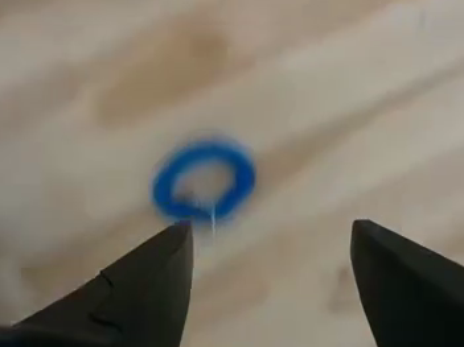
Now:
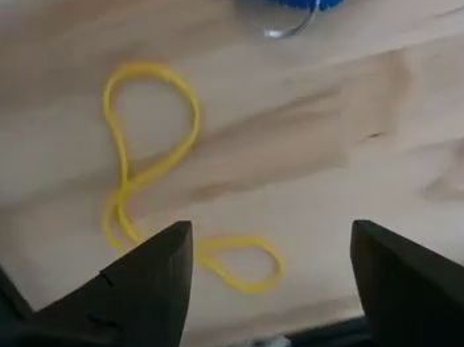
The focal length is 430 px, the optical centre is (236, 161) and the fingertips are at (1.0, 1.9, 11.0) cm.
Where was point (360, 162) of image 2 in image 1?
[278, 293]
